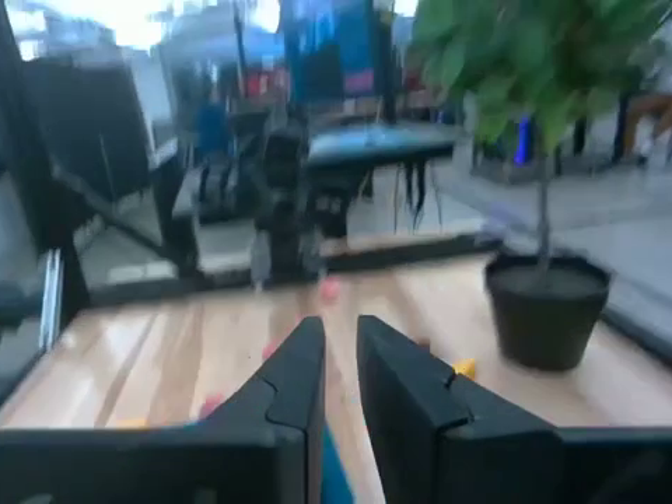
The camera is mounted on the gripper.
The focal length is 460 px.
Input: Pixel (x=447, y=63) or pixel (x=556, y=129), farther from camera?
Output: Pixel (x=556, y=129).
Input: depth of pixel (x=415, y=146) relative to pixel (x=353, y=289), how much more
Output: ~46.3 cm.
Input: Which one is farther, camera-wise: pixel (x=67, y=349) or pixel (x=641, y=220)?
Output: Pixel (x=641, y=220).
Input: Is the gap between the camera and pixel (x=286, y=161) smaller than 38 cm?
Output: Nope.
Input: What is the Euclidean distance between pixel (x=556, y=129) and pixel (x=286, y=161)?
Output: ~30.0 cm.
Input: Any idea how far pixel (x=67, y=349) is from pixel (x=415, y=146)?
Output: ~91.7 cm.
